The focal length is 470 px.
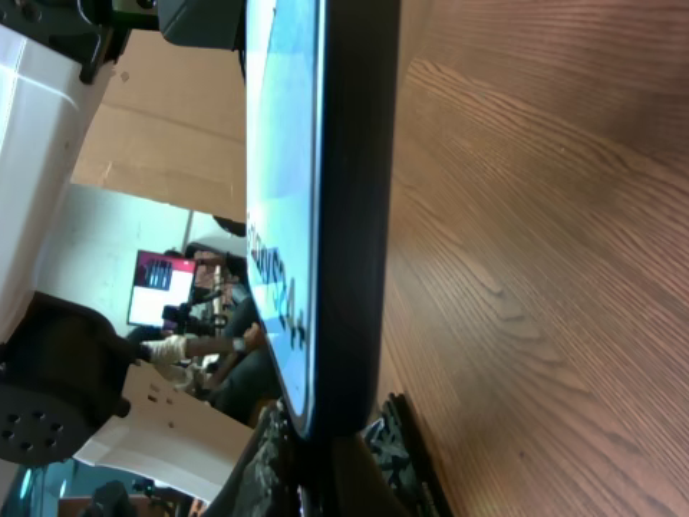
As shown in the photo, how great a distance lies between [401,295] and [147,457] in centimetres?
38.0

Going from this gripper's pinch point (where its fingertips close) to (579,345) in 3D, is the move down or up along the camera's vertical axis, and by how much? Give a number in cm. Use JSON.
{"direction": "down", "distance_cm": 3.3}

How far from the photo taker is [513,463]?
1.331 feet

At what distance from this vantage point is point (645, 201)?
34.1 cm

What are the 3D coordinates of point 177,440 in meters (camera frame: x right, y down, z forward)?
(-0.139, 0.151, 0.380)

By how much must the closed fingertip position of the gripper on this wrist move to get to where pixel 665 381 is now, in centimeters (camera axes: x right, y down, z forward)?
(20.8, 4.3, 20.9)

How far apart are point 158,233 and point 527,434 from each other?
3.401 meters

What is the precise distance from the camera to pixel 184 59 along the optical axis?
0.698 m

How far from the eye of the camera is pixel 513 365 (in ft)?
1.402

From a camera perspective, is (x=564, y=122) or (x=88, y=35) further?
(x=564, y=122)

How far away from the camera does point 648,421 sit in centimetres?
30.9

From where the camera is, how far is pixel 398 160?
0.739 metres

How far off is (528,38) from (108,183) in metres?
0.636

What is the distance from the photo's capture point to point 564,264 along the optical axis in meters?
0.396

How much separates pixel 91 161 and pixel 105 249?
297.4 centimetres

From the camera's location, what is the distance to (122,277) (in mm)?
3403

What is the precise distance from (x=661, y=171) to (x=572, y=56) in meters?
0.159

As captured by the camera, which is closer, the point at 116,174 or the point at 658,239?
the point at 658,239

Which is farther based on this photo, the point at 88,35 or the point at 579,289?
the point at 579,289

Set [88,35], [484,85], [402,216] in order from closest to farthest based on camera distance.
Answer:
[88,35] < [484,85] < [402,216]

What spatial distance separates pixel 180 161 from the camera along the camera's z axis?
2.459 ft

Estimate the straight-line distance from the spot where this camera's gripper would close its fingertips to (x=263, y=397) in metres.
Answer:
1.773

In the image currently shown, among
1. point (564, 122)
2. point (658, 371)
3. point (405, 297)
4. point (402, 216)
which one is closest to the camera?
point (658, 371)

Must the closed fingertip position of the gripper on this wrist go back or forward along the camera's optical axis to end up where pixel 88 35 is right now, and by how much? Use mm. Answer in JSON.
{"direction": "forward", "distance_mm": 114}

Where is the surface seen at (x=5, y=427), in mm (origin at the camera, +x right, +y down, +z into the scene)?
(-248, 123, 325)

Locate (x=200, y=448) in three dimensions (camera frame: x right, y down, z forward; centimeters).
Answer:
(-12.2, 16.1, 38.7)

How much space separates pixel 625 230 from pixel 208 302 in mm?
2227
